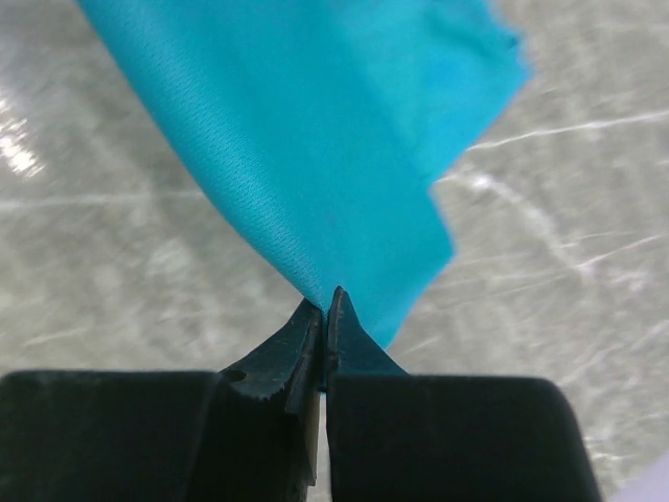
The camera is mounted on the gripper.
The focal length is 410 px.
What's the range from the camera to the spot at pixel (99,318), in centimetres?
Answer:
24.0
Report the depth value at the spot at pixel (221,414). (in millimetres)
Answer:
37
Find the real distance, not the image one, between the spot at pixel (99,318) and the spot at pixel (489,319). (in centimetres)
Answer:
27.9
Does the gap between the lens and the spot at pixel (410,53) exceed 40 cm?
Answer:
no
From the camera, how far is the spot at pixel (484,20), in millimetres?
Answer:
288
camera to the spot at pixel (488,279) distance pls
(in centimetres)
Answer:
32.8
